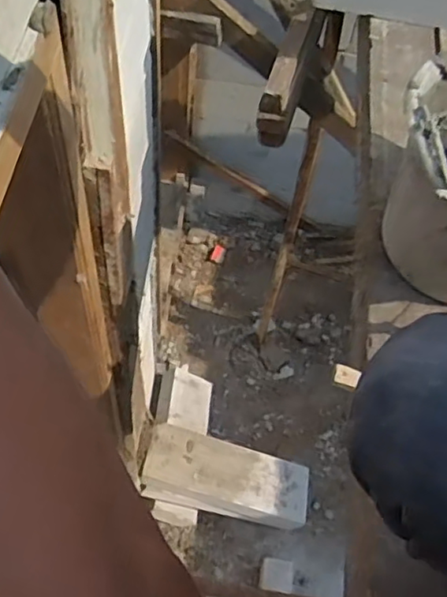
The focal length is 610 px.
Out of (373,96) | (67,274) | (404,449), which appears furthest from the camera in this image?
(373,96)

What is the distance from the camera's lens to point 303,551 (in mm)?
2450

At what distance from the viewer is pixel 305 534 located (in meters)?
2.480

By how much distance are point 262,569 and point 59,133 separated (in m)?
1.963

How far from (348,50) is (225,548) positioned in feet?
6.655

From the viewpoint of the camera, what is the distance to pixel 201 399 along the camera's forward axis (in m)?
2.704

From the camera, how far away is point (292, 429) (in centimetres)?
275.4

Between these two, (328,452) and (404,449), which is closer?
(404,449)

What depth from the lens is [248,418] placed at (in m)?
2.773

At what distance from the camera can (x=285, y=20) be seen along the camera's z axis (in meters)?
1.562

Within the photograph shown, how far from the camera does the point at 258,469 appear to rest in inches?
87.75

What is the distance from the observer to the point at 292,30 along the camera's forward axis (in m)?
1.248

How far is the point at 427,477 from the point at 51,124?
0.527m

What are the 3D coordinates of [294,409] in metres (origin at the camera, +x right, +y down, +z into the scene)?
(0.313, 0.505, 2.811)

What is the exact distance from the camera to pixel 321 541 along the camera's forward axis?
246.6 centimetres

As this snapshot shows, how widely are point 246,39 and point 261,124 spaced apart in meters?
0.348

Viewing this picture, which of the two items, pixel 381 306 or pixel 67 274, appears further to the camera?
pixel 67 274

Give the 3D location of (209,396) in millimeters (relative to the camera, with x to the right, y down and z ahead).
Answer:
(-72, 434, 2716)

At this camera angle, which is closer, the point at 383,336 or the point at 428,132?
the point at 428,132

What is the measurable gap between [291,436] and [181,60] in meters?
1.672

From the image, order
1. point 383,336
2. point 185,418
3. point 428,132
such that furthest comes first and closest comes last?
point 185,418 > point 383,336 > point 428,132

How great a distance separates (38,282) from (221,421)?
6.489 ft

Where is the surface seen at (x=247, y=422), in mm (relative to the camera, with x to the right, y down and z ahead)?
(97, 557, 2768)
